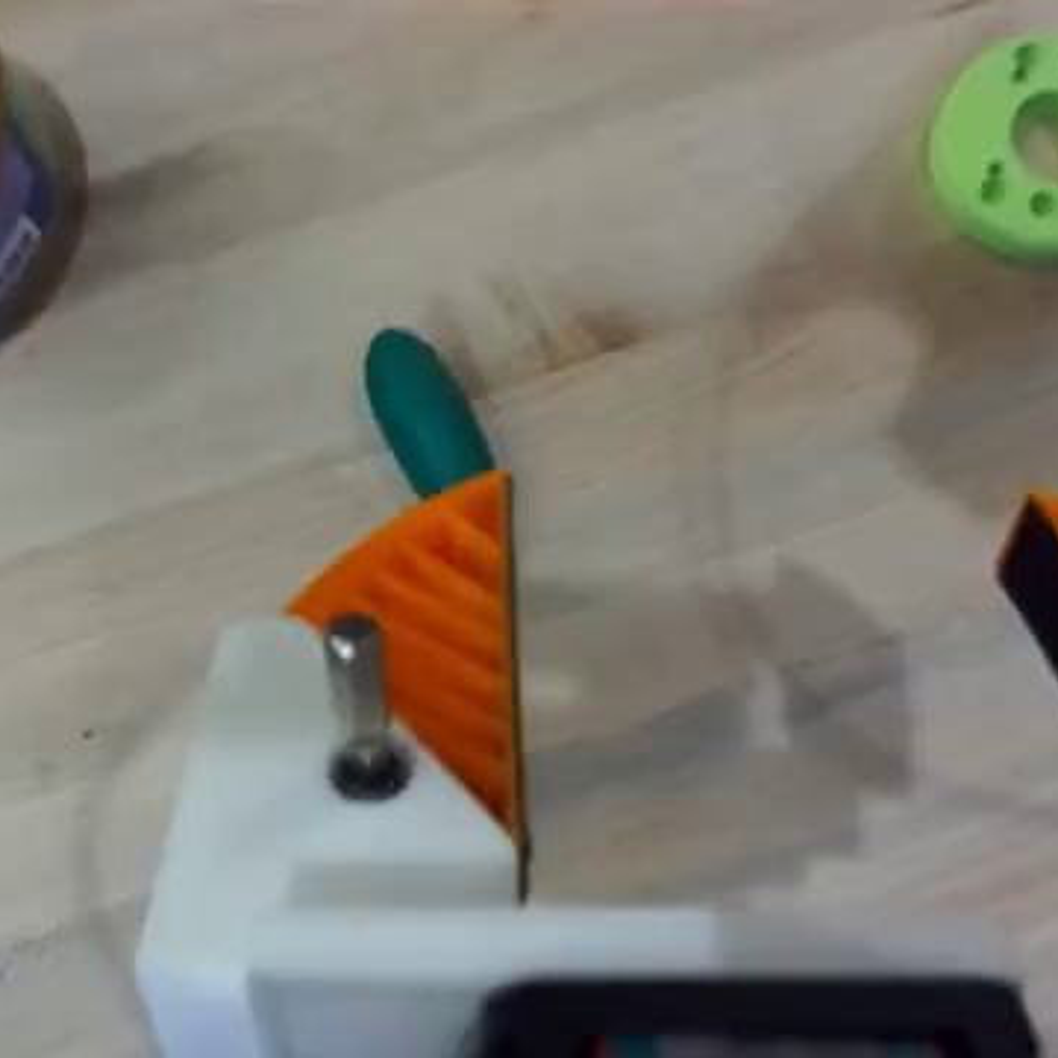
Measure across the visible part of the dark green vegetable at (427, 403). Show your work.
True size ≈ 3.6 cm
Edges: (376, 427), (461, 388)
Size in the image = sqrt((461 - 376)^2 + (427 - 388)^2) = 94 px
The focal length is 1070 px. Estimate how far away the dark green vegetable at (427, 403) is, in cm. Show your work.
Distance = focal length * true size / size in the image = 1070 * 3.6 / 94 = 41.0 cm
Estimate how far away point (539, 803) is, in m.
0.401
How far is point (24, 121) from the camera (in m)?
0.400
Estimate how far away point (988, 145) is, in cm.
44.2
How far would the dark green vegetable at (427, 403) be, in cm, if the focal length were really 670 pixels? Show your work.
Distance = focal length * true size / size in the image = 670 * 3.6 / 94 = 25.7 cm
